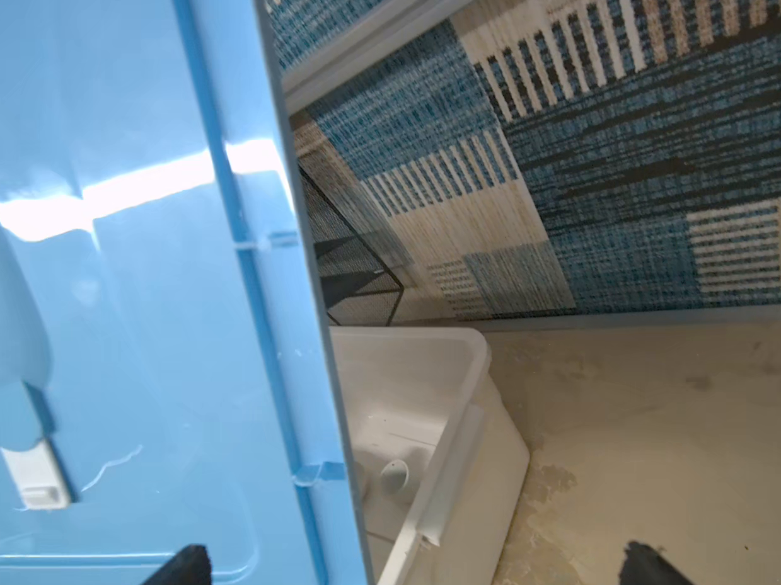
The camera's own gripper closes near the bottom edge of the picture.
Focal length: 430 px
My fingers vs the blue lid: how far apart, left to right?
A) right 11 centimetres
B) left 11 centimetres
B)
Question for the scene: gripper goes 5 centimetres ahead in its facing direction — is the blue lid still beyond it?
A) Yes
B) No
A)
